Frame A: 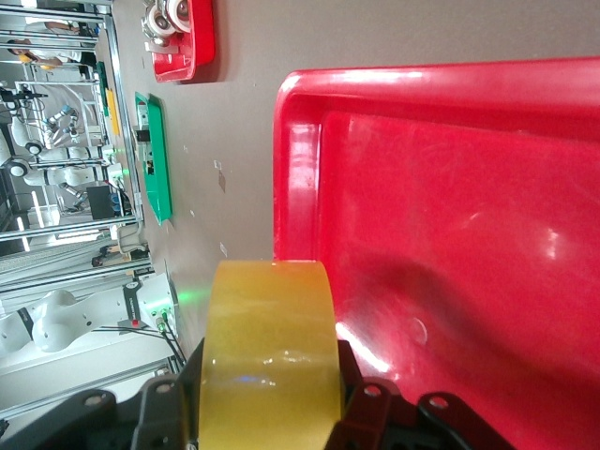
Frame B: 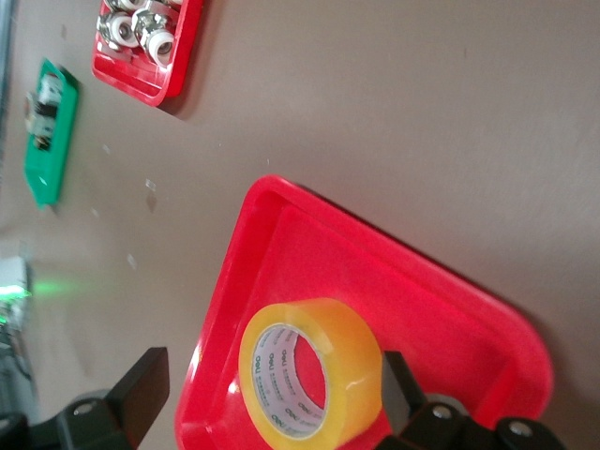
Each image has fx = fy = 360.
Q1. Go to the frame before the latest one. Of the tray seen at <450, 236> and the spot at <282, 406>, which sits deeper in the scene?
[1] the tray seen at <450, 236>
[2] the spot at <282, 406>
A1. [1]

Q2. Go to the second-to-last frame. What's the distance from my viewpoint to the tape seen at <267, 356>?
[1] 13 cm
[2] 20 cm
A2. [1]

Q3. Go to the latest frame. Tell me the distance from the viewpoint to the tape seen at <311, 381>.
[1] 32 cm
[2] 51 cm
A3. [1]

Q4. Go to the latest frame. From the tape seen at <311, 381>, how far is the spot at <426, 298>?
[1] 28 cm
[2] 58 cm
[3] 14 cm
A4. [3]

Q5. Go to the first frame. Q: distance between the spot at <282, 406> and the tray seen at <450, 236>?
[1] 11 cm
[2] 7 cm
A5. [1]

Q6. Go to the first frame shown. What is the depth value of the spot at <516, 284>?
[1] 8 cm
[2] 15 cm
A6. [2]

